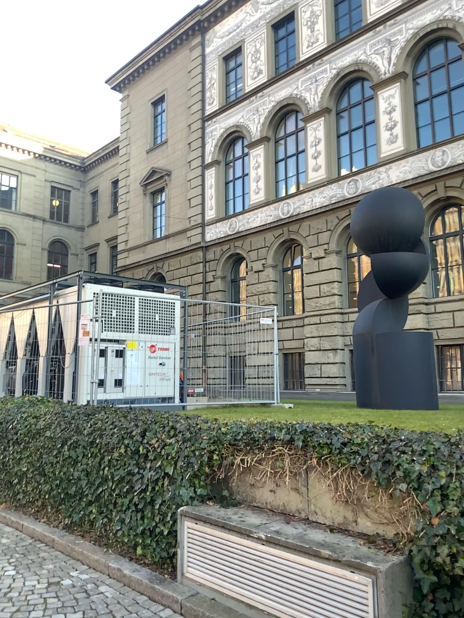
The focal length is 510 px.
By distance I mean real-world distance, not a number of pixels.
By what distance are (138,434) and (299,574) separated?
2223 millimetres

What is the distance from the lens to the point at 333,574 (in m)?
2.82

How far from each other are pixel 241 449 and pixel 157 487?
0.85 metres

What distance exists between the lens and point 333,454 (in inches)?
129

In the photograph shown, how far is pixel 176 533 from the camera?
3873 millimetres

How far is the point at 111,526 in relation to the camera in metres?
4.56

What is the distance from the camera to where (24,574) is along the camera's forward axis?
4031mm

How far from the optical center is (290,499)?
140 inches

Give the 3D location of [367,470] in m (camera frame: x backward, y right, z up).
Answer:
(-3.08, 0.82, -1.01)

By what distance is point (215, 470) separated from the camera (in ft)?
13.0

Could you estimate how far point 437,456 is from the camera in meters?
2.77

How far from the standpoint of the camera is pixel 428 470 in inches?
109

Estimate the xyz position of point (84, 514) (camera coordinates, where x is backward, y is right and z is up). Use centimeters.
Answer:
(-493, -141, -204)

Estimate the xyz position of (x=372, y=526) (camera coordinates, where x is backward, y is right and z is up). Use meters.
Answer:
(-3.05, 0.84, -1.33)
